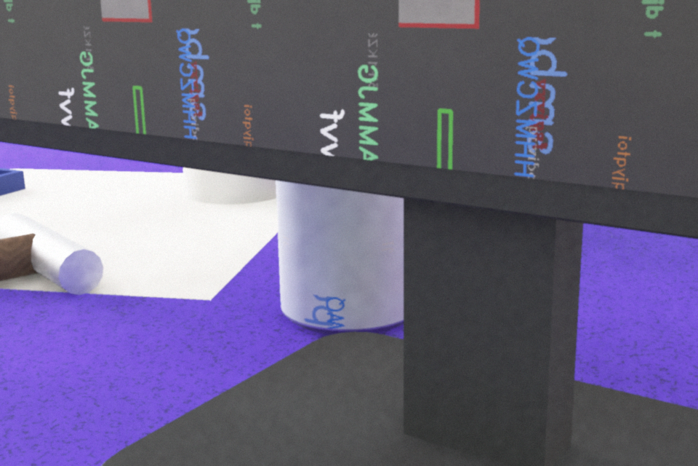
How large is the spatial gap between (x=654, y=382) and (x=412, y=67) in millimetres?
198

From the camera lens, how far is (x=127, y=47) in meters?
0.35

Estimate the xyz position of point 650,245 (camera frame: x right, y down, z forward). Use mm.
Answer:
(197, 8, 590)

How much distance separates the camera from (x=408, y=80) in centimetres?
28.5

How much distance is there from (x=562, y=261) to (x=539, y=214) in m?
0.03

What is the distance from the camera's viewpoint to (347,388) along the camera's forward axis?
371mm

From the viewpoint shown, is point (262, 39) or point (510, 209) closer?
point (510, 209)

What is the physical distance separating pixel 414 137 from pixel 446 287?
0.05 m

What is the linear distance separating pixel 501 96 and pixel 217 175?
0.47 metres

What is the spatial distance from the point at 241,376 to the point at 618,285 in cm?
23.4

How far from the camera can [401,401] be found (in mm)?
359

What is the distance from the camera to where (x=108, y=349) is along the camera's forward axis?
0.44 metres

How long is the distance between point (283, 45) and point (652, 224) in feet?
0.45

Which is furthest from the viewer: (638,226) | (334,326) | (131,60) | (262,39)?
(334,326)

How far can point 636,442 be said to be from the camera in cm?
32.5

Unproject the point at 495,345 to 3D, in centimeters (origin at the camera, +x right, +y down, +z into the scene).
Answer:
(4.9, 3.8, 30.2)

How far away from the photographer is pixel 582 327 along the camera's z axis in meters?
0.46

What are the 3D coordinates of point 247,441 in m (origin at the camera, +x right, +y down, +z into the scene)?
(-0.037, 0.076, 0.330)

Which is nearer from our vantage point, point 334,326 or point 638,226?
point 638,226

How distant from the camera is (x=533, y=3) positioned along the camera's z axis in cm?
25.7

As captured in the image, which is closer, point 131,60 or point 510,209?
point 510,209

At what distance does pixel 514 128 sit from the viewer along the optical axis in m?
0.27

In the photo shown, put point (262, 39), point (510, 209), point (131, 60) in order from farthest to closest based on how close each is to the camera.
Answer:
point (131, 60) > point (262, 39) > point (510, 209)
